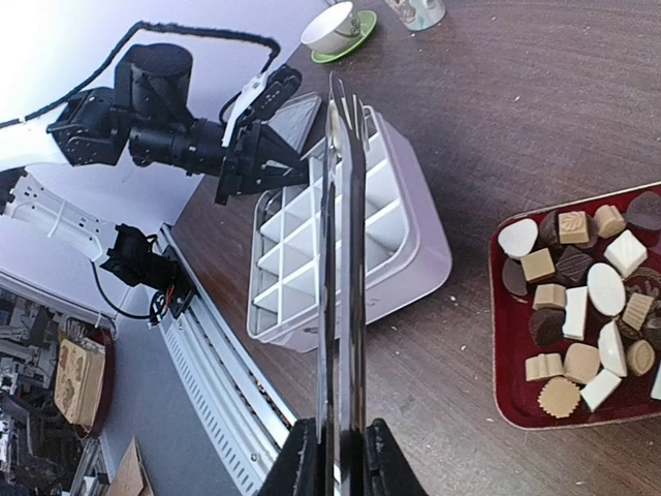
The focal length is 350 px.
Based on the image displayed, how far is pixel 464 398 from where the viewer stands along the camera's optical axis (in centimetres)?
24.7

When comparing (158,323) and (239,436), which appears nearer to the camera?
(239,436)

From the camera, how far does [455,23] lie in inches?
17.23

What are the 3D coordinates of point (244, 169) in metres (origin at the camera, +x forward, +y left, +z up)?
(0.320, 0.086, 0.071)

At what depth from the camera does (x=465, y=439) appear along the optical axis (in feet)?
0.76

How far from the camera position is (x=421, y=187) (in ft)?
0.89

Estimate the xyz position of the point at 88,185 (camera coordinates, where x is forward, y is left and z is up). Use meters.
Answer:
(0.621, 0.534, 0.129)

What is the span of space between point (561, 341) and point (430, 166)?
8.84 inches

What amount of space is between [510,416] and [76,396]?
2.779 ft

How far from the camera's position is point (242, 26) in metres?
0.69

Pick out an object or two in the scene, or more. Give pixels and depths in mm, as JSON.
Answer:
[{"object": "white divided box", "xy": [413, 249], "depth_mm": 216}, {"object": "red tray", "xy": [501, 362], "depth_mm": 228}]

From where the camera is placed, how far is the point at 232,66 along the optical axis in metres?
0.72

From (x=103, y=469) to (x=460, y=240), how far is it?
84.1 centimetres

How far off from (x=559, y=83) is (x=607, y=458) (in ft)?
1.16

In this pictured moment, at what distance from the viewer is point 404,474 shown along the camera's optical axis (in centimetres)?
6.3

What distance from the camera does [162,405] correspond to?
1.602ft

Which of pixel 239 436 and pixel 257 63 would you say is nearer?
pixel 239 436

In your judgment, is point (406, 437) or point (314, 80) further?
point (314, 80)
